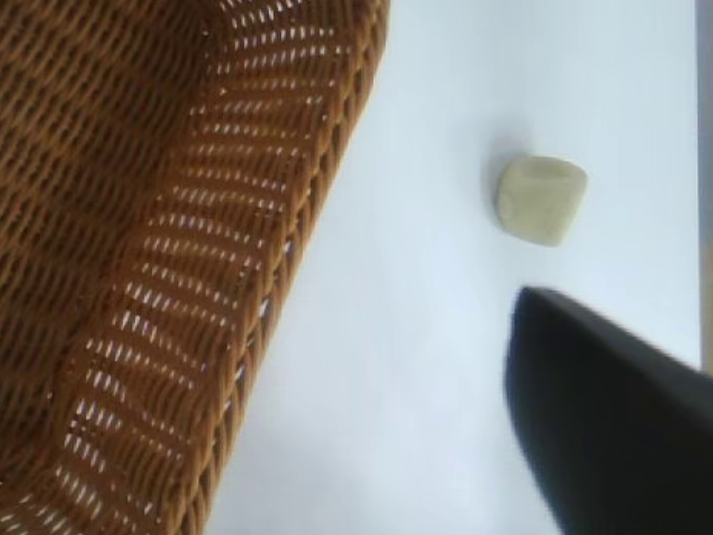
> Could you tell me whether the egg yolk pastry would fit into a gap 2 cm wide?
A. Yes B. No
B. No
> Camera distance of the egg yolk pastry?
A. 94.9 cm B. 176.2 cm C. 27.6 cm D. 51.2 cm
D. 51.2 cm
